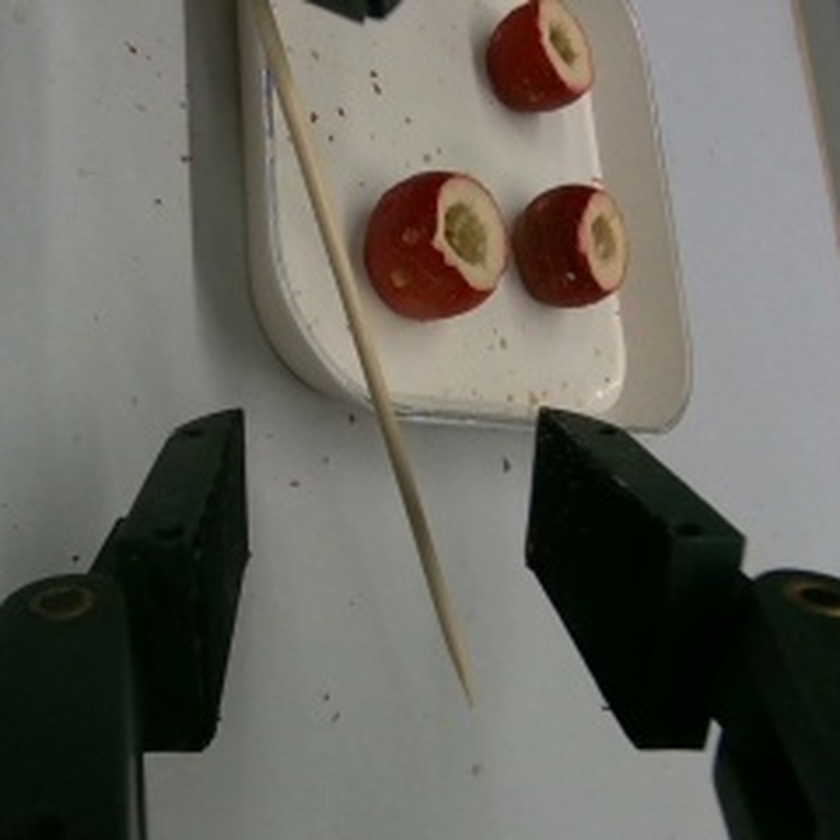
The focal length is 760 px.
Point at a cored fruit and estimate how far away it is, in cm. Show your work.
Pixel: (435, 250)
Edges: (435, 173), (435, 316)
Size in pixels = 316 - 173 = 143 px
Actual size ≈ 2.9 cm
Distance = focal length * actual size / size in pixels = 760 * 2.9 / 143 = 15.4 cm
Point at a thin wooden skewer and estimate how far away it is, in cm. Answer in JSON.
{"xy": [271, 40], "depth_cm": 13.3}
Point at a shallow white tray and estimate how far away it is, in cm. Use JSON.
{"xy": [411, 117], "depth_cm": 18.4}
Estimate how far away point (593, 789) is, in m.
0.19
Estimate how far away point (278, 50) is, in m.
0.13
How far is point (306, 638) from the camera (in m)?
0.14
